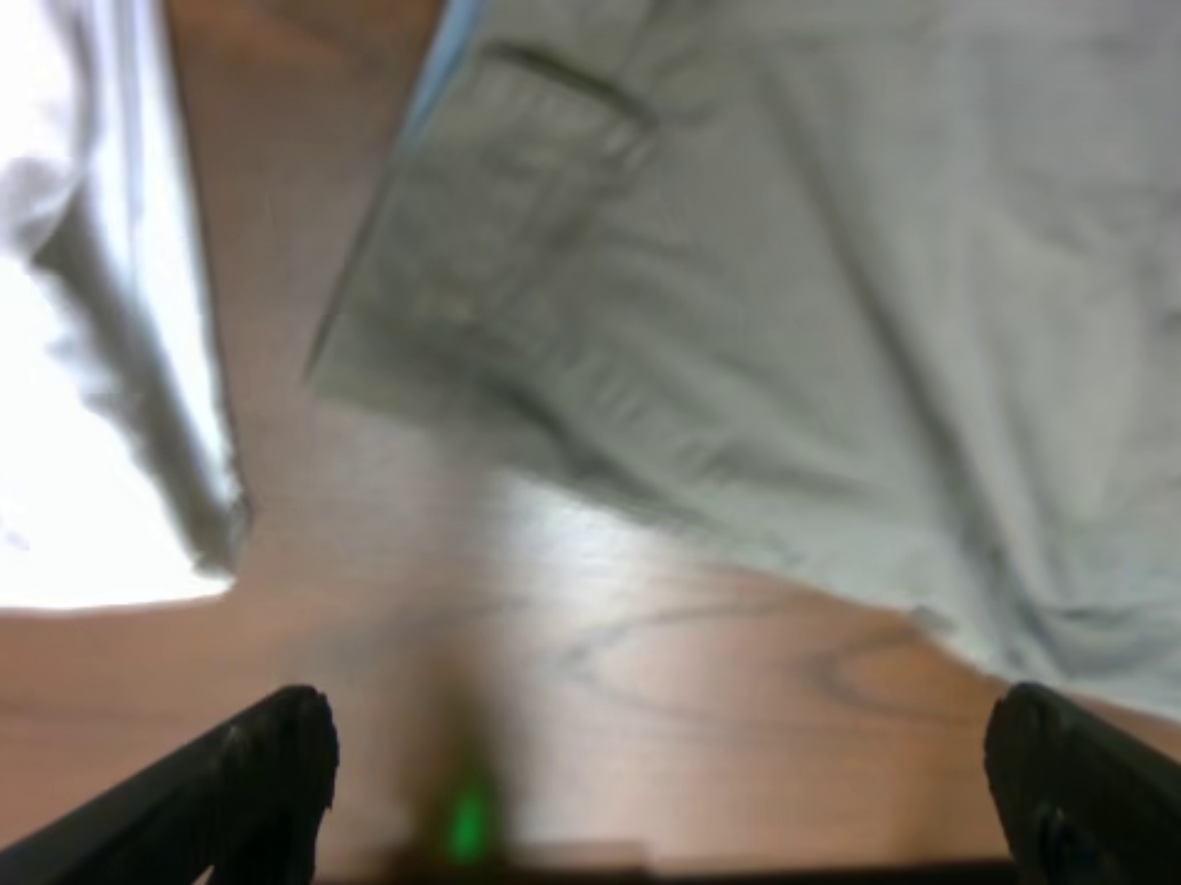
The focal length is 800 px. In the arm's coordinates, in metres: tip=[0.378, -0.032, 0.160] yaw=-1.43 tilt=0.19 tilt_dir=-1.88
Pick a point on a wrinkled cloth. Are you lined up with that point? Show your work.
Wrinkled cloth: pixel (936, 291)
Where the gripper would land: (569, 267)
Gap right in the image ≈ 0.118 m
Gap up in the image ≈ -0.013 m
Image right, in the arm's axes = (cos(yaw), sin(yaw)) = (cos(-1.43), sin(-1.43)) = (0.140, -0.990)
Image up, in the arm's axes = (-sin(yaw), cos(yaw)) = (0.990, 0.140)
Move = gap right × image right + gap up × image up = 0.118 × (0.140, -0.990) + (-0.013) × (0.990, 0.140) = (0.004, -0.119) m
New position = tip + move = (0.378, -0.032) + (0.004, -0.119) = (0.382, -0.151) m
Distance to move = √(0.004² + (-0.119)²) = 0.119 m
Lined up (within 0.02 m)? 0.119 ≥ 0.02, so no
